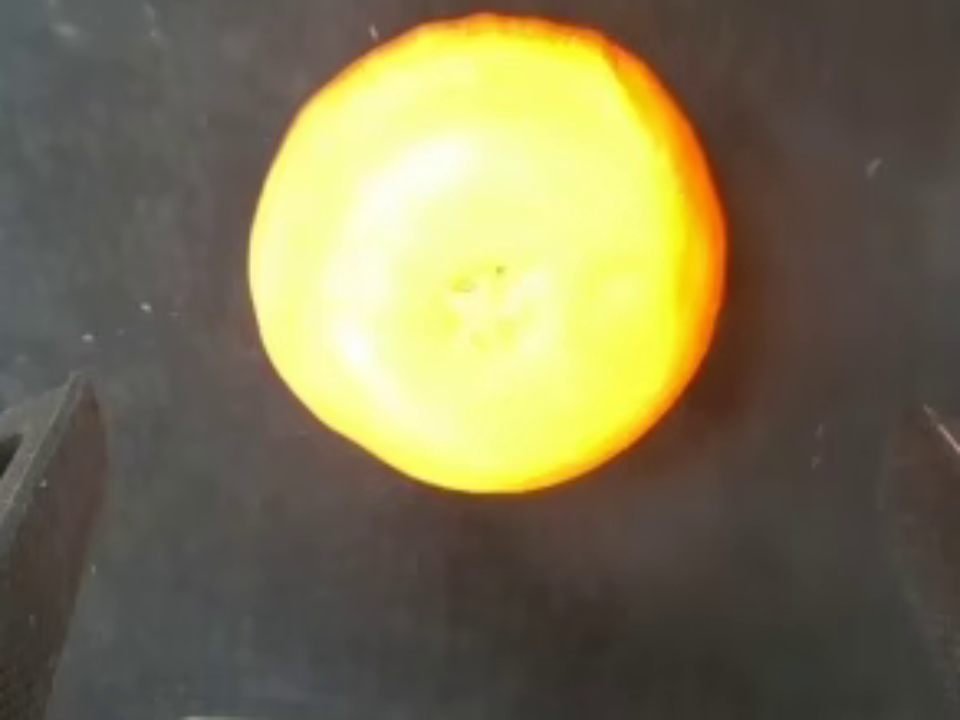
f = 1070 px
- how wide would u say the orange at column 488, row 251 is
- 2.8 inches
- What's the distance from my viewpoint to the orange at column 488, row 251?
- 5.9 inches
